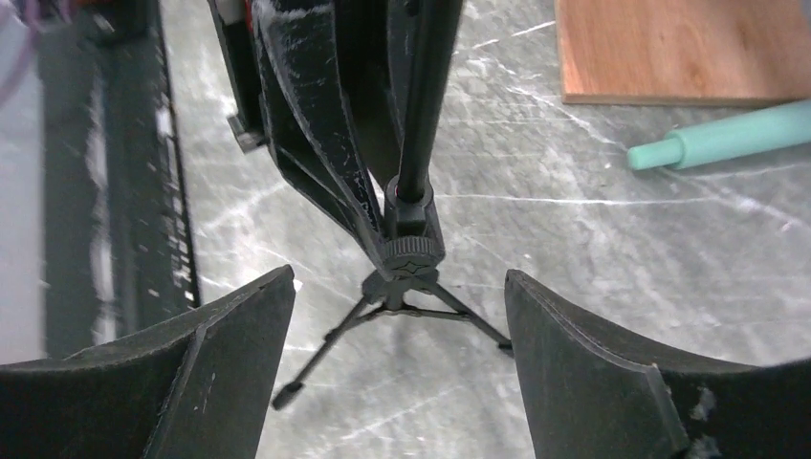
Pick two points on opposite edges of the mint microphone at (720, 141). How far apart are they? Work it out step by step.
Actual size ~ 3.2 cm
Endpoints: (716, 120), (725, 159)
Size in the image = sqrt((725 - 716)**2 + (159 - 120)**2) = 40 px
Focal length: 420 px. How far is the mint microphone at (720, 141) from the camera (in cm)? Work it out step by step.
Distance from the camera = focal length * actual size / size in the image = 420 * 3.2 / 40 = 33.6 cm
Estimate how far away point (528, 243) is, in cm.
32.6
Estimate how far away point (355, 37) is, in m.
0.148
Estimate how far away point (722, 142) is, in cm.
32.0
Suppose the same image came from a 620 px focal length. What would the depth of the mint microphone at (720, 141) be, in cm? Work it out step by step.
Distance from the camera = focal length * actual size / size in the image = 620 * 3.2 / 40 = 49.6 cm
